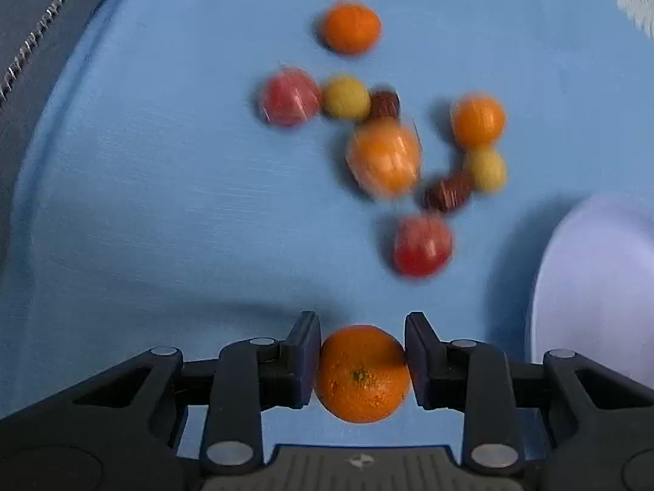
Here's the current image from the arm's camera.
The range from the camera to the pale lilac plate is 26.6 cm.
Measured in 3D, the distance from the orange seen at [362, 375] to the blue cloth seen at [167, 203] is 13.1 cm.
The blue cloth lies at roughly 20.4 cm from the camera.
The red fruit sits 21.6 cm from the camera.
To fit around the red fruit, the fingers should spread 3.1 cm.
